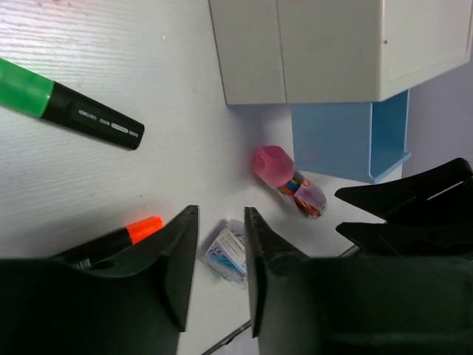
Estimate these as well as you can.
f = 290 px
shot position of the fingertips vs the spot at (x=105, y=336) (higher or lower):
higher
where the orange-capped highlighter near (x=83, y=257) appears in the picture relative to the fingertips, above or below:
below
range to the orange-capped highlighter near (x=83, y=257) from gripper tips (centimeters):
14.2
